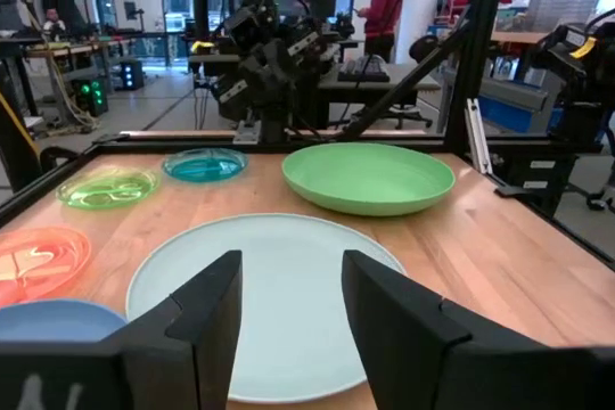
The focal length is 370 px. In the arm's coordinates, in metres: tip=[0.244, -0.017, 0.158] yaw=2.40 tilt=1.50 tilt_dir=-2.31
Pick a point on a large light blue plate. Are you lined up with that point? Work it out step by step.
Large light blue plate: at (57, 319)
Going straight down, the gripper lands: below the image
Gap right in the image: about -0.181 m
Gap up in the image: about 0.149 m
Image right, in the arm's axes = (cos(yaw), sin(yaw)) = (cos(2.40), sin(2.40)) = (-0.737, 0.675)
Image up, in the arm's axes = (-sin(yaw), cos(yaw)) = (-0.675, -0.737)
Move = gap right * image right + gap up * image up = -0.181 * (-0.737, 0.675) + 0.149 * (-0.675, -0.737) = (0.033, -0.232) m
New position = tip + move = (0.244, -0.017) + (0.033, -0.232) = (0.277, -0.249) m
Distance to move = sqrt(0.033^2 + (-0.232)^2) = 0.234 m
Lined up (within 0.02 m)? 0.234 >= 0.02, so no
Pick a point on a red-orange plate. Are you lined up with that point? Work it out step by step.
Red-orange plate: at (11, 268)
Going straight down, the gripper lands: below the image
Gap right in the image: about -0.288 m
Gap up in the image: about 0.250 m
Image right, in the arm's axes = (cos(yaw), sin(yaw)) = (cos(2.40), sin(2.40)) = (-0.737, 0.675)
Image up, in the arm's axes = (-sin(yaw), cos(yaw)) = (-0.675, -0.737)
Move = gap right * image right + gap up * image up = -0.288 * (-0.737, 0.675) + 0.250 * (-0.675, -0.737) = (0.044, -0.379) m
New position = tip + move = (0.244, -0.017) + (0.044, -0.379) = (0.288, -0.396) m
Distance to move = sqrt(0.044^2 + (-0.379)^2) = 0.382 m
Lined up (within 0.02 m)? 0.382 >= 0.02, so no
